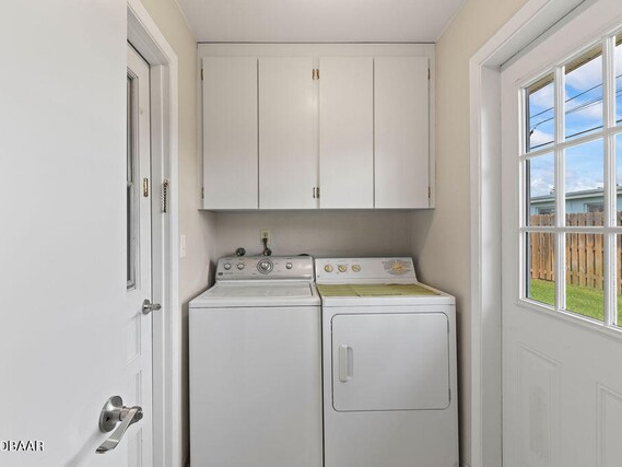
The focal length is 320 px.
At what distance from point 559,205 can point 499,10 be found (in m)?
0.85

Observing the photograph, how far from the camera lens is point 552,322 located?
1.27 metres

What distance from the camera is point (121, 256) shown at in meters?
0.69

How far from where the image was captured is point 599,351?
3.51 feet

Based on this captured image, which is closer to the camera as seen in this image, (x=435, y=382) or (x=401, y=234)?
(x=435, y=382)

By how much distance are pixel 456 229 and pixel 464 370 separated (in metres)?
0.73

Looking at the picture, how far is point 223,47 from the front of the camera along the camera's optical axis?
6.40 feet

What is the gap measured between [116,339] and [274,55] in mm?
1840

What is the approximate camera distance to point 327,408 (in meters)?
1.64

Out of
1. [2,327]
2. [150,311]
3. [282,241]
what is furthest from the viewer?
[282,241]

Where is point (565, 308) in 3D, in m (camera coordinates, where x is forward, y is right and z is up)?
(1.23, 0.94, -0.28)

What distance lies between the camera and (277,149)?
1.97 m

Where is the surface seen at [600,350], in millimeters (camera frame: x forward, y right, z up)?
(1067, 927, -375)

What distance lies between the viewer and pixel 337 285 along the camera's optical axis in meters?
2.13

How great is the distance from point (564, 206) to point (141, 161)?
5.61ft

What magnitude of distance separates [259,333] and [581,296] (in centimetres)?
134

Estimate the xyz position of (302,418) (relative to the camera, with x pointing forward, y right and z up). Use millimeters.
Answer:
(1648, -47, -941)

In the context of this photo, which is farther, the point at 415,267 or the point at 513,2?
the point at 415,267

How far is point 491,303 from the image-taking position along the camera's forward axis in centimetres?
155

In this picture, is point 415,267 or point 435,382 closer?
point 435,382

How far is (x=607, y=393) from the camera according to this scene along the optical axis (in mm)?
1044

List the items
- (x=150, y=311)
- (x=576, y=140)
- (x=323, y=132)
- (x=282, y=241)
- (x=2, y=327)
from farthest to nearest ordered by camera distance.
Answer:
(x=282, y=241), (x=323, y=132), (x=150, y=311), (x=576, y=140), (x=2, y=327)

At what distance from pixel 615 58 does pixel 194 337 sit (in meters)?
1.96
